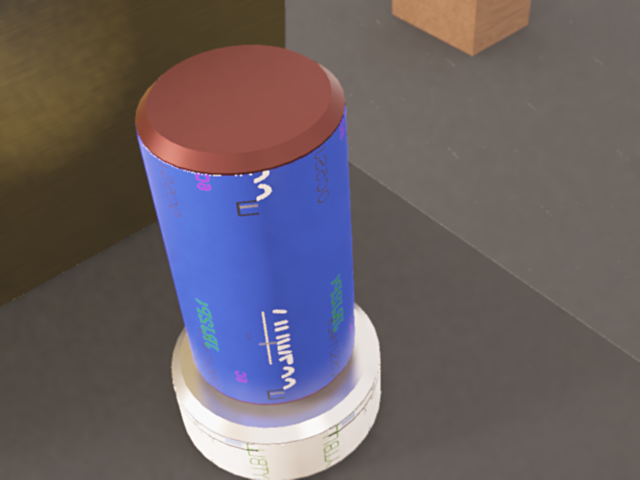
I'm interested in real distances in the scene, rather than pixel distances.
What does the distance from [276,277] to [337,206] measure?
0.030 meters

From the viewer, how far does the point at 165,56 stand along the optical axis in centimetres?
39.9

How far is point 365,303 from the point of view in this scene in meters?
0.419

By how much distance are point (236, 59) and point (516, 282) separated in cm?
19.8

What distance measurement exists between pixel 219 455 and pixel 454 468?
0.308ft

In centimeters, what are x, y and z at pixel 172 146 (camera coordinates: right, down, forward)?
(-4.3, -2.7, 25.9)

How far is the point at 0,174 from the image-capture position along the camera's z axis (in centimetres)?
37.8

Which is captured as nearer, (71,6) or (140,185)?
(71,6)

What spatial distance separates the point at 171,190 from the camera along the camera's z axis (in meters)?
0.268

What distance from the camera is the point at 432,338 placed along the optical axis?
0.401 m

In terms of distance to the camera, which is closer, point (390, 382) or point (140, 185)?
point (390, 382)

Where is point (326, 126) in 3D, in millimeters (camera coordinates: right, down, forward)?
(2, -34, 264)

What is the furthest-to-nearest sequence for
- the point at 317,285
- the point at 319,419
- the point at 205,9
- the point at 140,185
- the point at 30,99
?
1. the point at 140,185
2. the point at 205,9
3. the point at 30,99
4. the point at 319,419
5. the point at 317,285

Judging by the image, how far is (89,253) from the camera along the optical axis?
447 mm

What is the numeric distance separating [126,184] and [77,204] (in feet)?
0.088

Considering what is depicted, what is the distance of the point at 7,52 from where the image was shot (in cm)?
34.4

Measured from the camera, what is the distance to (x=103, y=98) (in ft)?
1.280
